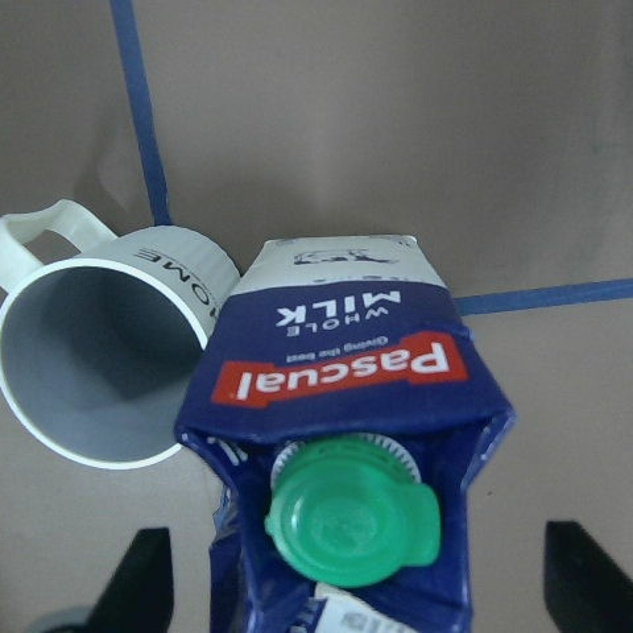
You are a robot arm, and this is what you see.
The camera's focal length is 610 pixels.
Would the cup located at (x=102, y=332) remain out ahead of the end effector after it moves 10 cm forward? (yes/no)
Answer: yes
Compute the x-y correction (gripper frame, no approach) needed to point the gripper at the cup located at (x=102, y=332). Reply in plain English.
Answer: The in-plane displacement from the gripper axis to the cup located at (x=102, y=332) amounts to 114 mm left and 33 mm up.
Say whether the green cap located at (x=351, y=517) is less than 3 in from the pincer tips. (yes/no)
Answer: yes
